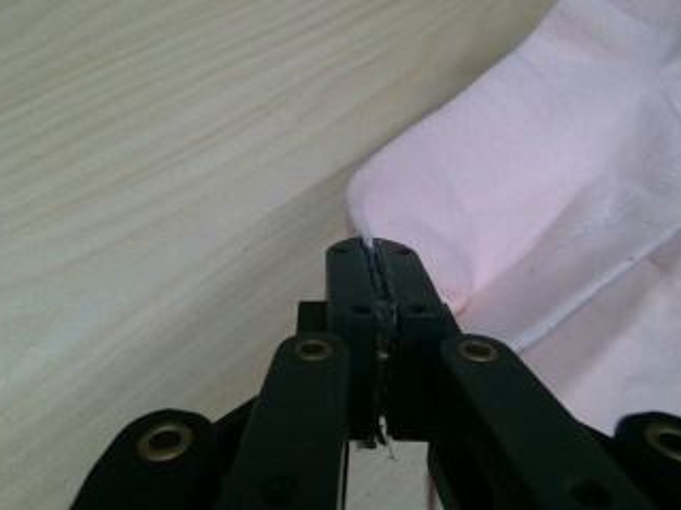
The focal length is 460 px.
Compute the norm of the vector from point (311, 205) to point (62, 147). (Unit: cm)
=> Approximately 9.5 cm
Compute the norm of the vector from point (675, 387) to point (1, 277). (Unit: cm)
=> Approximately 24.2 cm
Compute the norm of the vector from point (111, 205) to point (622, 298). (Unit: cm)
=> Approximately 19.9 cm
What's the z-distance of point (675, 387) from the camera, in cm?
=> Approximately 17.5 cm
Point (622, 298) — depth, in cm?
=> Approximately 18.5 cm
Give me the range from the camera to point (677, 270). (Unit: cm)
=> Approximately 19.5 cm
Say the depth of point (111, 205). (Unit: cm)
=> Approximately 16.4 cm
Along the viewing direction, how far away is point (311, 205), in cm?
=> Approximately 18.0 cm
